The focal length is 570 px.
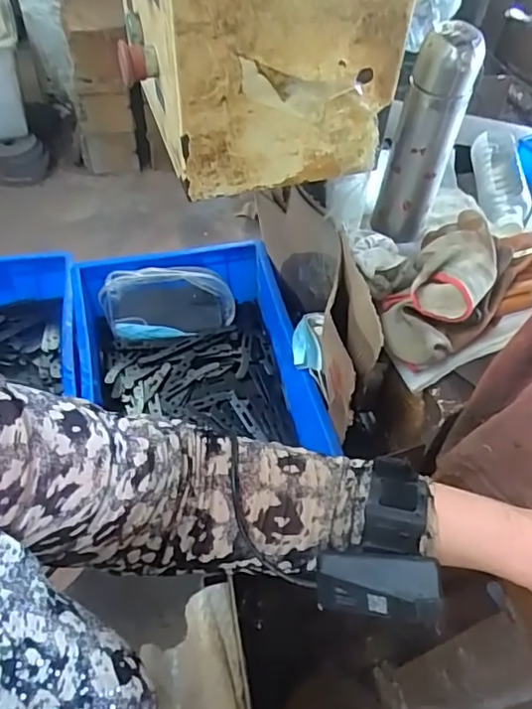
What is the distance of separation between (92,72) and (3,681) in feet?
7.063

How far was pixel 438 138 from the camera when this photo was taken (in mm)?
619

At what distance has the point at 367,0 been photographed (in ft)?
1.511

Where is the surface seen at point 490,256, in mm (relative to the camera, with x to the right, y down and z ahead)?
(239, -104, 601)

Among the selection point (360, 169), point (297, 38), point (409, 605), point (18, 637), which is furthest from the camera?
point (360, 169)

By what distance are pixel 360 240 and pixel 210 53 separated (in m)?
0.277

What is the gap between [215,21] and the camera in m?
0.421

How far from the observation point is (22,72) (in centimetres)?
236.3

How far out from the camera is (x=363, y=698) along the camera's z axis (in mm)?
558

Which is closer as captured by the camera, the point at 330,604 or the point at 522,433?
the point at 330,604

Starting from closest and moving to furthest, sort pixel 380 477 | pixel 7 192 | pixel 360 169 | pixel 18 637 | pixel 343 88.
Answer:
pixel 18 637
pixel 380 477
pixel 343 88
pixel 360 169
pixel 7 192

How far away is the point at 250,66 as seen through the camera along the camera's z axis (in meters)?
0.455

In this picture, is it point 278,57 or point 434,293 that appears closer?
point 278,57

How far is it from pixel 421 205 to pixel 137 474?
0.509 meters

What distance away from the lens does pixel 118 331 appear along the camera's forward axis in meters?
0.879

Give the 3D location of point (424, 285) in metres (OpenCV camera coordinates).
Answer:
(0.167, -0.073, 0.596)

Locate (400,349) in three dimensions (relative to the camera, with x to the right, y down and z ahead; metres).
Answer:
(0.142, -0.006, 0.598)

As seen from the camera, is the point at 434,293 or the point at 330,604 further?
the point at 434,293

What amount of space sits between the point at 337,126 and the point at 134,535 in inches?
15.94

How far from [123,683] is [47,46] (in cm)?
271.8

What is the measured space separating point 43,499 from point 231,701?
0.378 m

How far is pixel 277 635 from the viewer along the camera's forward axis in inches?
24.97

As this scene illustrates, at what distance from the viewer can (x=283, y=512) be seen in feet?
1.137
